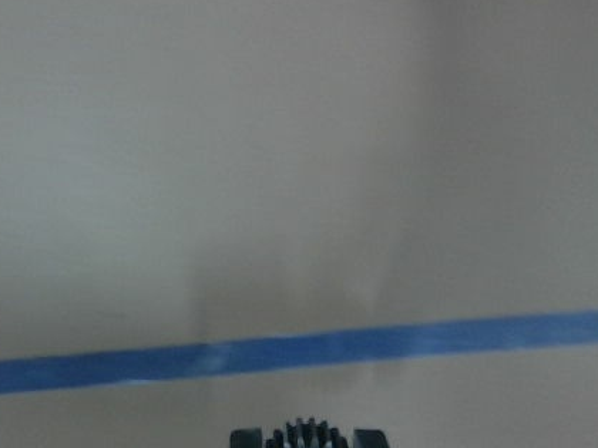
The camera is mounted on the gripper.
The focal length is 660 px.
(1) Checking: how far is the spot at (116, 212) from my camera right now?
Solution: 0.182 metres.
(2) Work out how far the spot at (380, 90) is from the camera's viewpoint.
Solution: 0.183 metres.
(3) How far is the spot at (27, 380) from where the picture was taken?
Solution: 0.189 metres.
(4) Looking at this photo, what's the depth of the spot at (56, 280)?
Solution: 0.184 metres.
(5) Guess how far the spot at (513, 211) is from the lens.
Solution: 0.192 metres.
